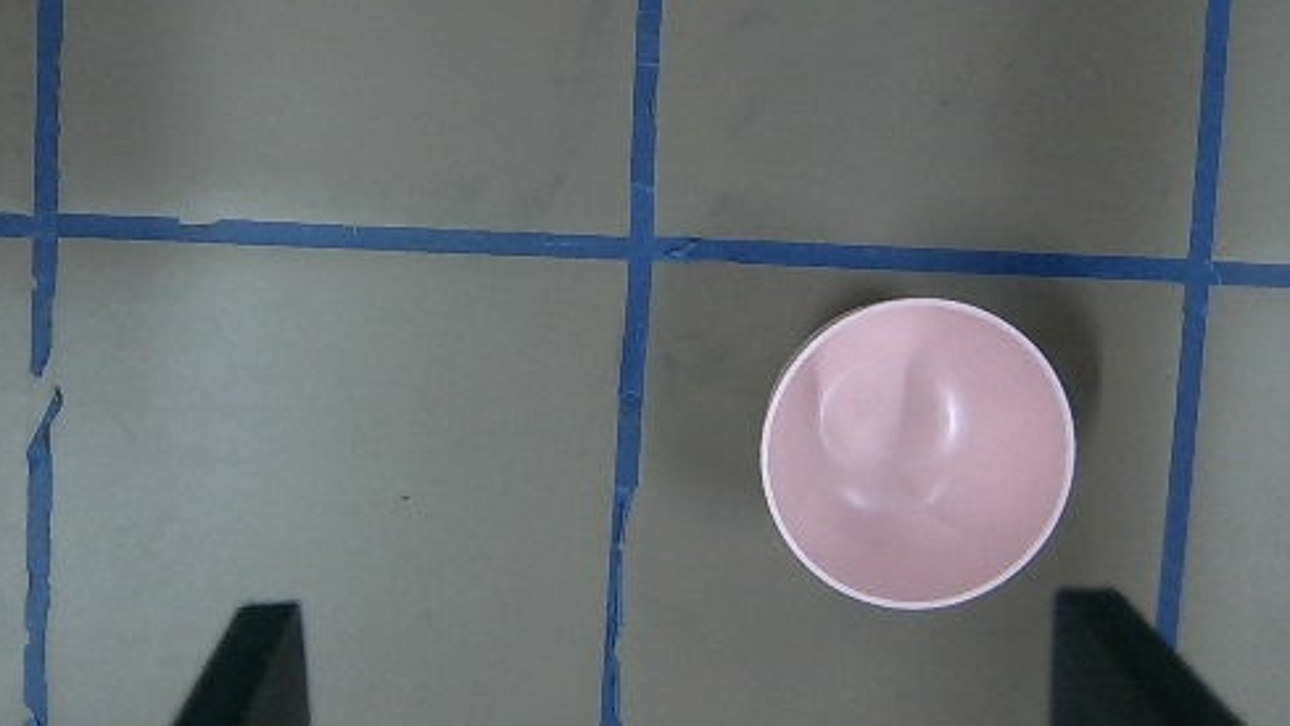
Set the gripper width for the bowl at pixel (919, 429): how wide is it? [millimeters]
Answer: 117 mm.
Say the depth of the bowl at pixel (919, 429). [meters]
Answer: 0.511 m.
